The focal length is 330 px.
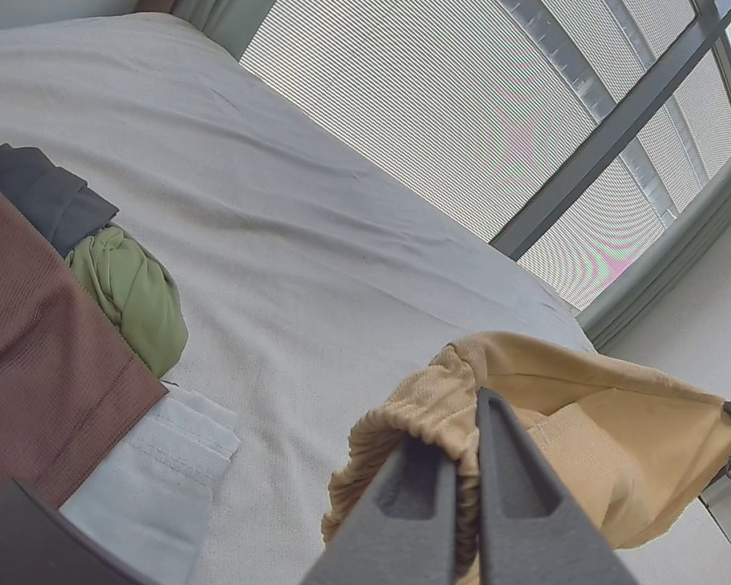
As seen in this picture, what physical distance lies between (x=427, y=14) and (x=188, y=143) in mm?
919

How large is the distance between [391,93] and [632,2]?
1.152m

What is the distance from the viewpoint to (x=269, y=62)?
0.941 metres

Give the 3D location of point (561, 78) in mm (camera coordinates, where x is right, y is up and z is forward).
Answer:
(760, 860, 971)

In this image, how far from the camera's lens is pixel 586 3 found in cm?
75.0

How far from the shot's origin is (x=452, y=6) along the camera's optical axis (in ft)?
2.689

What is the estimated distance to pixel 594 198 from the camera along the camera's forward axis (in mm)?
1243

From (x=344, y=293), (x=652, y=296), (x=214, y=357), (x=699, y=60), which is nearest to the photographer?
(x=214, y=357)

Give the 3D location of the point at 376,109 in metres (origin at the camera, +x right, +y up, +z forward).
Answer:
(0.014, 0.648, 1.065)

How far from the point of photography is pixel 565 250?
1.423 meters

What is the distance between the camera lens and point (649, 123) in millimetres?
981

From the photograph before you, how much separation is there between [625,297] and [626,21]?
145.8cm

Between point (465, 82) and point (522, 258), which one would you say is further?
point (522, 258)

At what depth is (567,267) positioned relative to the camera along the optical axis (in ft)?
4.883

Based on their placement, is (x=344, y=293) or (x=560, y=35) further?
(x=560, y=35)

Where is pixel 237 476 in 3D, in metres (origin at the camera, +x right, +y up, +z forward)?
(-0.106, -0.147, 0.254)

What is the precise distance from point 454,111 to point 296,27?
645mm

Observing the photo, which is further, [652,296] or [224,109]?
[652,296]

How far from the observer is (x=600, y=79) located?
3.144ft

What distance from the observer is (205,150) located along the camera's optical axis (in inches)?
19.31

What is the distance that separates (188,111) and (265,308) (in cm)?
41.5

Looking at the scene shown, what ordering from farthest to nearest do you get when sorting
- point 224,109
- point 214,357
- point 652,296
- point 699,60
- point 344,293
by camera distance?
1. point 652,296
2. point 699,60
3. point 224,109
4. point 344,293
5. point 214,357

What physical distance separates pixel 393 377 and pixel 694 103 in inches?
75.19
